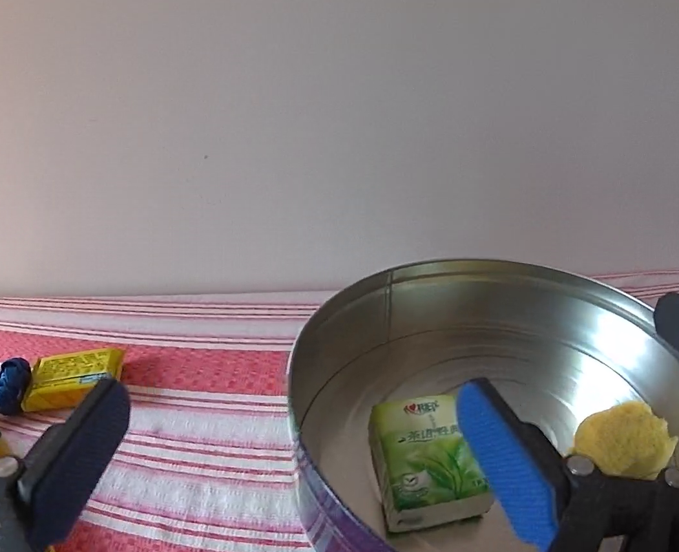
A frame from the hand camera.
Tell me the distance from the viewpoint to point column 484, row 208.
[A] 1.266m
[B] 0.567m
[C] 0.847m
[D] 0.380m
[D]

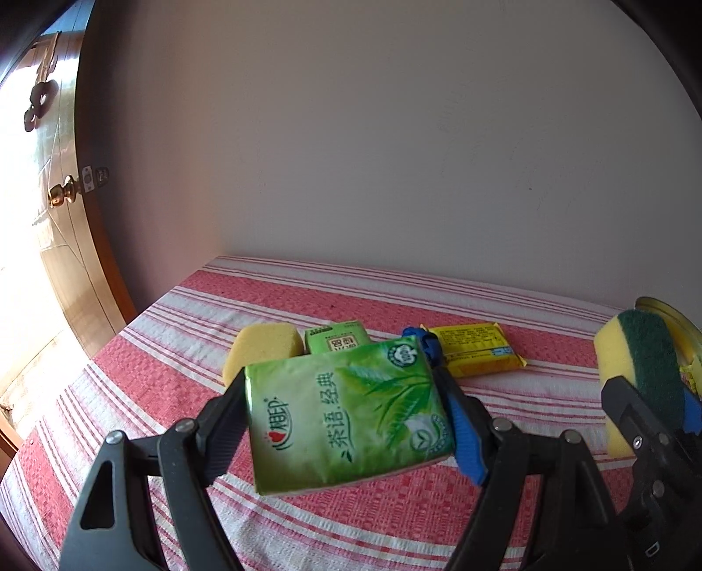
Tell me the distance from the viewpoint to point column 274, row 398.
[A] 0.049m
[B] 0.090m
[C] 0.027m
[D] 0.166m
[B]

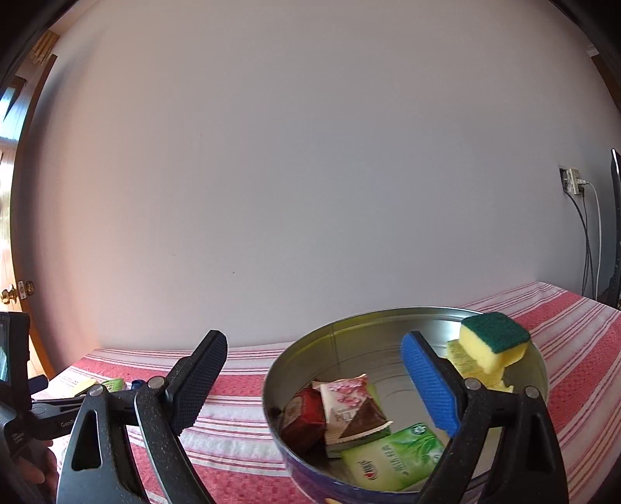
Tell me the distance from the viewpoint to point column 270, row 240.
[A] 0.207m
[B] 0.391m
[B]

